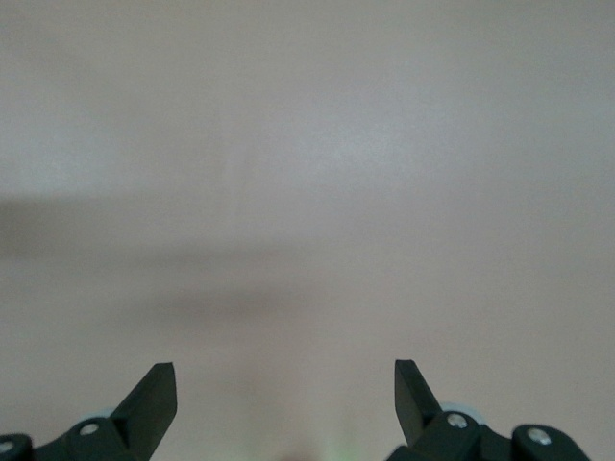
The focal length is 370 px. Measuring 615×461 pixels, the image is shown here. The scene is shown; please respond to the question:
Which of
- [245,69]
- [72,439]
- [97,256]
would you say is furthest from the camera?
[97,256]

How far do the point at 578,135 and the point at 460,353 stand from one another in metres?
0.444

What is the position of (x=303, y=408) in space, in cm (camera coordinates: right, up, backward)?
(-1.3, -34.1, -71.5)

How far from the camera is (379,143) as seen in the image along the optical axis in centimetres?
64.6

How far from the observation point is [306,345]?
69.6 centimetres

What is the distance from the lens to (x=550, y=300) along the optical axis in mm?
688

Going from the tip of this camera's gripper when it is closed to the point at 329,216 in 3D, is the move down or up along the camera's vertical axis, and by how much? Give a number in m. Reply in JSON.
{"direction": "up", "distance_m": 0.087}

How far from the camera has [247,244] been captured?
66.9 centimetres

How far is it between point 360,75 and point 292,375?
21.91 inches

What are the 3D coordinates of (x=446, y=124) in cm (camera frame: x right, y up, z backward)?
(23.7, 18.7, -64.2)

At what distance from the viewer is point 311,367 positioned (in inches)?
27.66

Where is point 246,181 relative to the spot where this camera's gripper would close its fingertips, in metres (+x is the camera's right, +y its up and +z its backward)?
(-0.100, 0.149, -0.489)

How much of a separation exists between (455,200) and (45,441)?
2.966 ft

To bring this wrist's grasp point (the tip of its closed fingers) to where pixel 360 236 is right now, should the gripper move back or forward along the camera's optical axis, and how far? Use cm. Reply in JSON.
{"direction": "forward", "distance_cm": 50.5}

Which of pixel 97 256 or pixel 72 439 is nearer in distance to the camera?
pixel 72 439

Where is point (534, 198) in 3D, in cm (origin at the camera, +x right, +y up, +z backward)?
(40.3, 6.0, -66.1)

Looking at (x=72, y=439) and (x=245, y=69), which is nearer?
(x=72, y=439)

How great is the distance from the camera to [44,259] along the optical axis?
2.195ft

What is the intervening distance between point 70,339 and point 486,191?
81.1 centimetres

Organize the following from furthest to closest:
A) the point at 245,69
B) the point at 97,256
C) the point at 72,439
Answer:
the point at 97,256
the point at 245,69
the point at 72,439

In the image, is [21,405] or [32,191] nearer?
[32,191]

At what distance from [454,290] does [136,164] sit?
24.12 inches

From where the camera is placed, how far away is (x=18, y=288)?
0.676 metres

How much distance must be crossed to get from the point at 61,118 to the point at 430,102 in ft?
2.094

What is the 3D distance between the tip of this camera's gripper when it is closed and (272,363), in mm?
573

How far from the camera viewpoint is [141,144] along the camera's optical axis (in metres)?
0.643

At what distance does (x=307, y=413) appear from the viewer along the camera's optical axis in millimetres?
716
